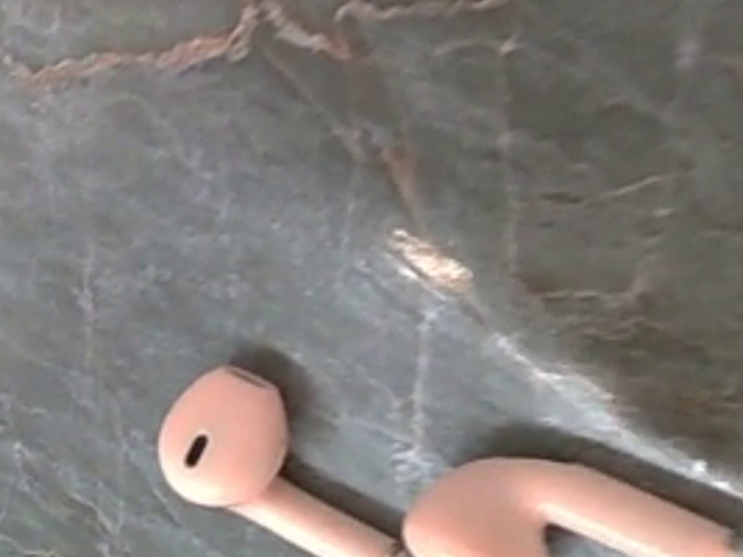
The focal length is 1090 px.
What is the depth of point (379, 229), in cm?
11.8
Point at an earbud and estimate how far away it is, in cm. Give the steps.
Position in the image: (477, 530)
Edges: (404, 533), (727, 533)
Size in pixels = 727 - 404 = 323 px
True size: about 3.1 cm
Distance from the camera = focal length * true size / size in pixels = 1090 * 3.1 / 323 = 10.5 cm
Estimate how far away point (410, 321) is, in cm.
11.9
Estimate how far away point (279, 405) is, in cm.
13.0
